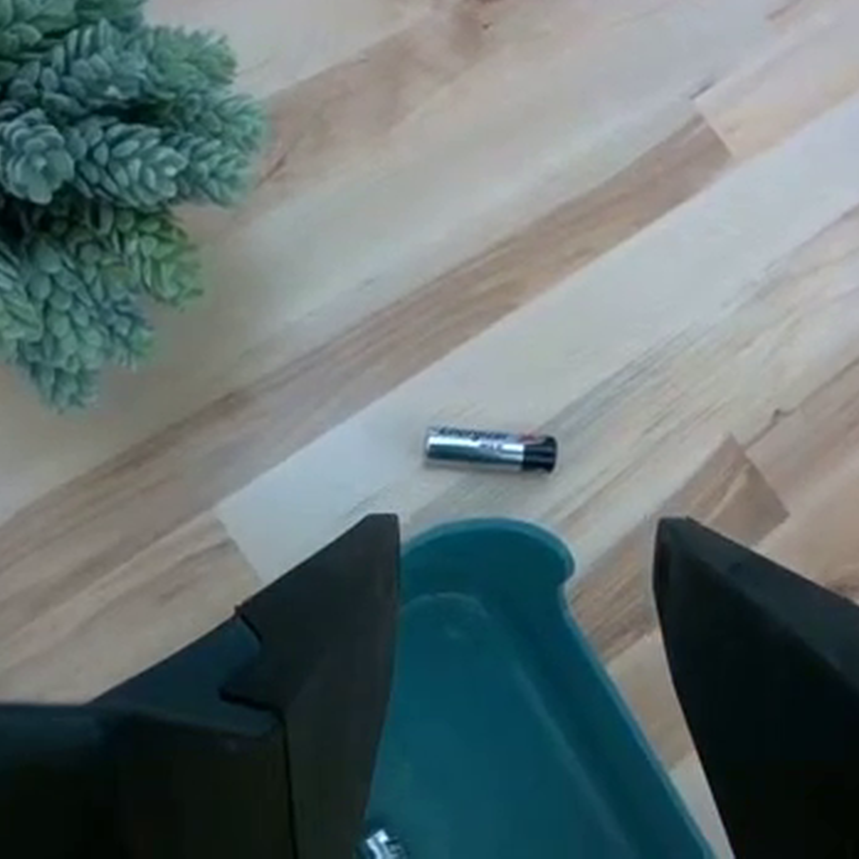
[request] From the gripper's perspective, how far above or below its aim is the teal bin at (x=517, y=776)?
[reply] Relative to where the jaws point in the wrist view, the teal bin is 16.1 cm down.
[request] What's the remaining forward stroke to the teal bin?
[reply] In the gripper's forward direction, the gap from the tips to the teal bin measures 12.8 cm.
